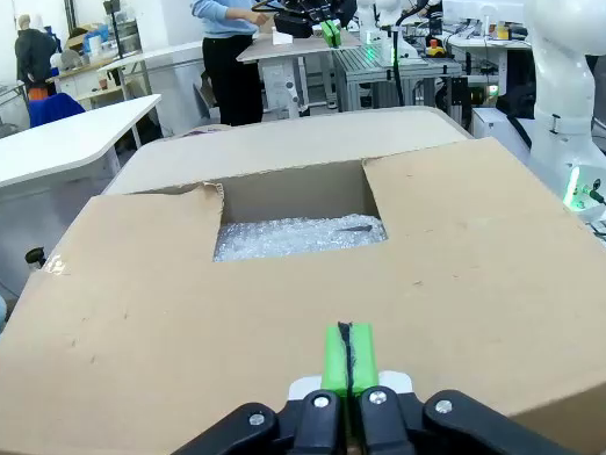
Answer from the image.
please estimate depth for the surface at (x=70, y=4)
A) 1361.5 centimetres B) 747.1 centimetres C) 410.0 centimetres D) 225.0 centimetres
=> C)
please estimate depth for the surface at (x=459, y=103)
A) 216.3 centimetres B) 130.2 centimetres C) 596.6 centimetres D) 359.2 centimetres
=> A)
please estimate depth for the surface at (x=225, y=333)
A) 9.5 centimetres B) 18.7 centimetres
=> B)
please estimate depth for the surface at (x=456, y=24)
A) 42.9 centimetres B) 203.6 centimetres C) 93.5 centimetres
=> B)
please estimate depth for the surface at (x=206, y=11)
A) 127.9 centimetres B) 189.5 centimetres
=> B)
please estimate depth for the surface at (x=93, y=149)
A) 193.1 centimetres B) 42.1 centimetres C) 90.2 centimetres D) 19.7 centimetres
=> C)
